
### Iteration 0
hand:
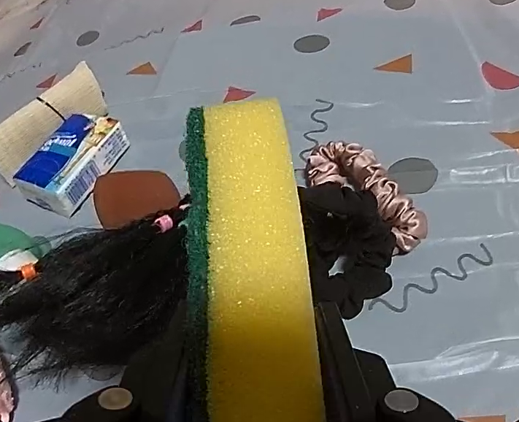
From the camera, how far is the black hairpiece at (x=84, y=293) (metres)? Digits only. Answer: 0.163
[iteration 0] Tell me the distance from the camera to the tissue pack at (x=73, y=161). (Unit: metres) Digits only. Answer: 0.277
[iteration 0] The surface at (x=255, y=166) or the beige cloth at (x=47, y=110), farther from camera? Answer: beige cloth at (x=47, y=110)

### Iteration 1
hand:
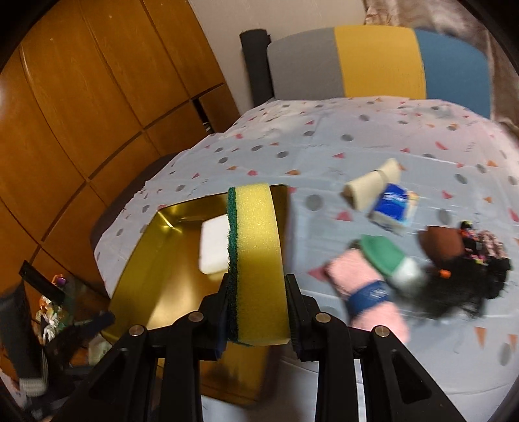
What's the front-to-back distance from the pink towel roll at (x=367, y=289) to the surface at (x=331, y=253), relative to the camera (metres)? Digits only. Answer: 0.078
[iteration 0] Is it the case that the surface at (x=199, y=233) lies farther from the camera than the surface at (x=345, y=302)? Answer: no

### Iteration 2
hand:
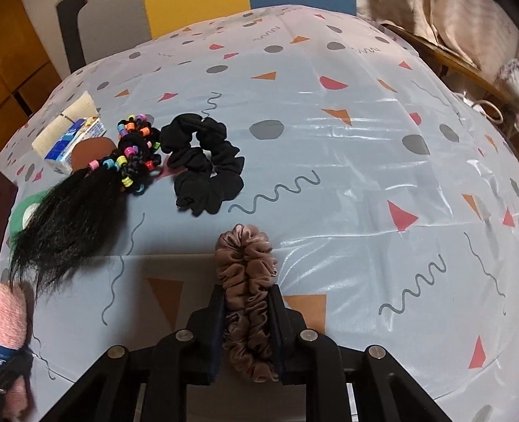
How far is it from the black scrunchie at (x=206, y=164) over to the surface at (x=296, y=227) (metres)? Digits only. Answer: 0.075
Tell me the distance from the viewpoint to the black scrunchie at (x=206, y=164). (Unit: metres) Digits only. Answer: 0.154
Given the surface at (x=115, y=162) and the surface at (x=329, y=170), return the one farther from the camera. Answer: surface at (x=329, y=170)

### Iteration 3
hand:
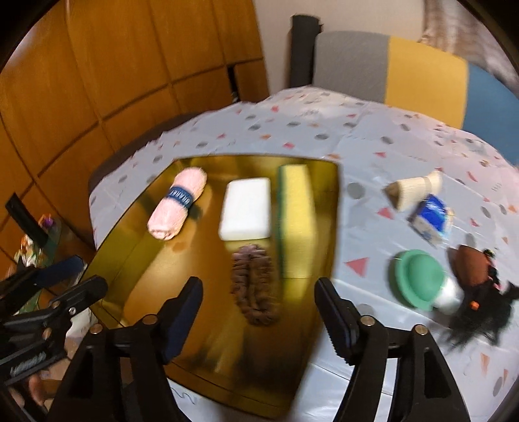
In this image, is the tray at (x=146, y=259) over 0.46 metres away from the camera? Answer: no
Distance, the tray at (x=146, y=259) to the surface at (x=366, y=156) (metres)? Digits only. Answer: 0.416
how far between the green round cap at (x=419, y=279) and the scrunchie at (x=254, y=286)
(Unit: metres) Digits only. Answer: 0.165
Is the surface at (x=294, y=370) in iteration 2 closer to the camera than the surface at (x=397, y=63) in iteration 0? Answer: yes
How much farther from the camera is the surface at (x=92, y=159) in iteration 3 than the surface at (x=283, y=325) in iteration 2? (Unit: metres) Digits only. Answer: 0.508

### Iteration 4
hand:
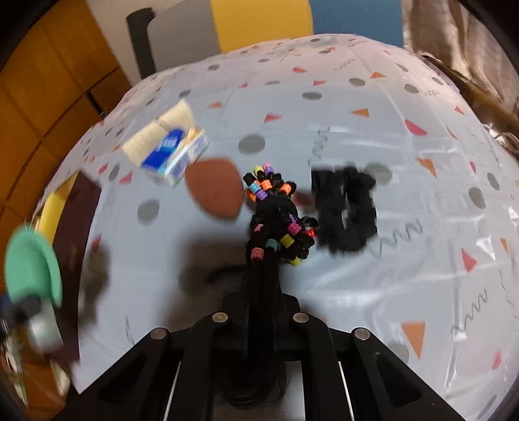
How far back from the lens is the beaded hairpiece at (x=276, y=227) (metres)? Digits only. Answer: 0.117
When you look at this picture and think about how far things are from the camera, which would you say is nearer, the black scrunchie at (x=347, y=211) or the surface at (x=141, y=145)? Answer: black scrunchie at (x=347, y=211)
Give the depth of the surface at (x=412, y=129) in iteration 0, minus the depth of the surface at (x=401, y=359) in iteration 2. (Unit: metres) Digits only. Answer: 0.181
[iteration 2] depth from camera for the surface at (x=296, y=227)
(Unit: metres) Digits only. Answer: 0.140
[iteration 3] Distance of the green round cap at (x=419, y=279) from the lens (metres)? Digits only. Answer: 0.144
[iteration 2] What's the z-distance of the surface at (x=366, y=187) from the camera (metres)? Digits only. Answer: 0.152
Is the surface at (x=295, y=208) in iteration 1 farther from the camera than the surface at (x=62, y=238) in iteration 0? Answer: yes
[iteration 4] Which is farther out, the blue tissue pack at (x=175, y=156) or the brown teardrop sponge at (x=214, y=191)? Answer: blue tissue pack
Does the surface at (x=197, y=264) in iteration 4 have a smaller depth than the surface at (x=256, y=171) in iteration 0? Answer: no
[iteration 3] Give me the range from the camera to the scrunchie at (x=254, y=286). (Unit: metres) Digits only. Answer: 0.179
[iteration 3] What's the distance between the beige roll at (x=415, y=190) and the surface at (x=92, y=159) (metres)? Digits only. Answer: 1.021
